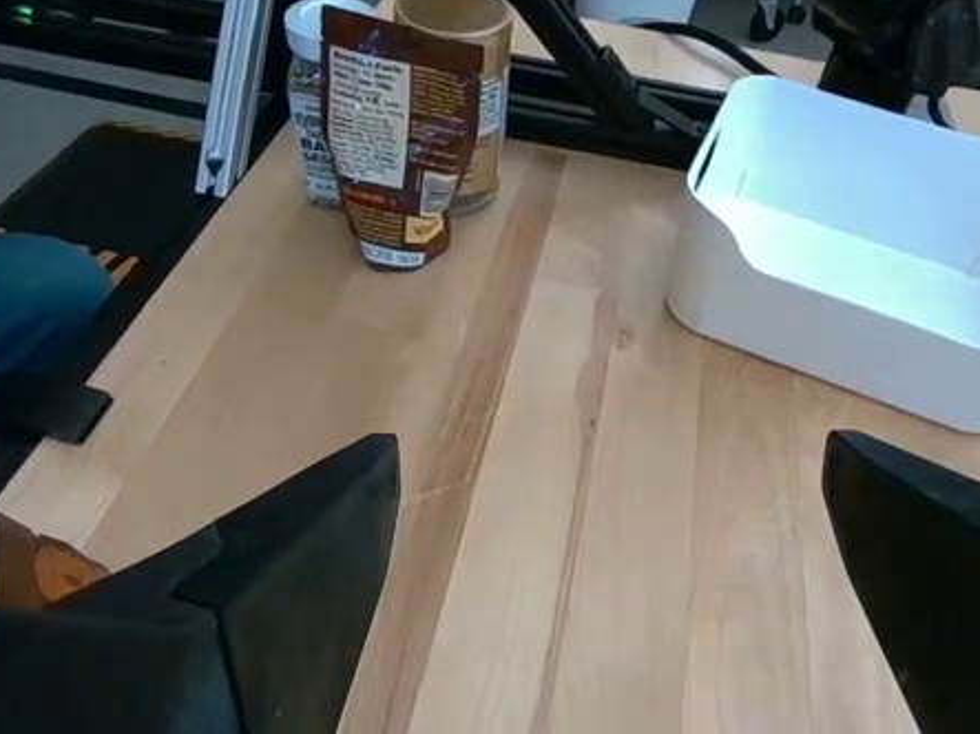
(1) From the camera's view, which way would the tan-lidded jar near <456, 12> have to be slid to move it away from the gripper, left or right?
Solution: left
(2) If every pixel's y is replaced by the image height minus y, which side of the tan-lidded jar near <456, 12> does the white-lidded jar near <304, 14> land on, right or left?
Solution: left
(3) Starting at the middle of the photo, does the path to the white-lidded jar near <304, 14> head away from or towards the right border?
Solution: away from
